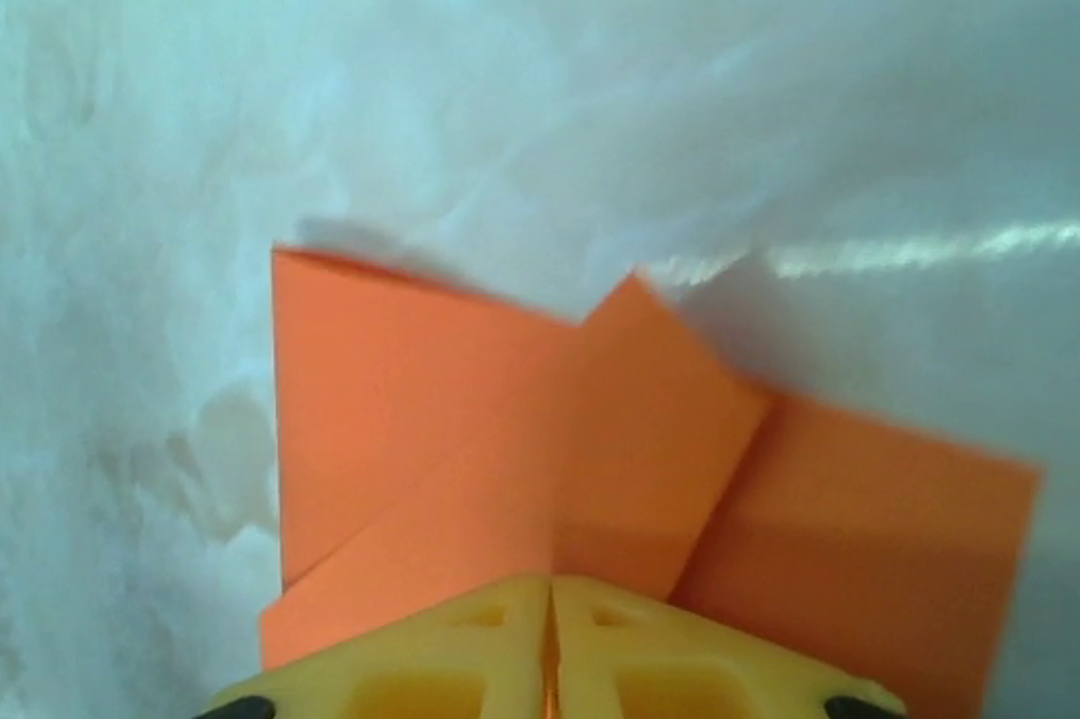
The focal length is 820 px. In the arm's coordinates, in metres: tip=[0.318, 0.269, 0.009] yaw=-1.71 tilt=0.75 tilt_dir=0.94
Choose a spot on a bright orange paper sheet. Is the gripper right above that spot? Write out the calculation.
Bright orange paper sheet: at (475, 440)
Spot straight below the gripper: (570, 603)
Offset right in the picture ≈ -0.013 m
Offset up in the picture ≈ 0.017 m
Picture right, in the arm's axes = (cos(yaw), sin(yaw)) = (cos(-1.71), sin(-1.71)) = (-0.139, -0.990)
Picture up, in the arm's axes = (-sin(yaw), cos(yaw)) = (0.990, -0.139)
Move = offset right · picture right + offset up · picture up = -0.013 · (-0.139, -0.990) + 0.017 · (0.990, -0.139) = (0.019, 0.011) m
New position = tip + move = (0.318, 0.269) + (0.019, 0.011) = (0.337, 0.280) m
Length of the move = √(0.019² + 0.011²) = 0.022 m
Lined up (within 0.02 m)? 0.022 ≥ 0.02, so no
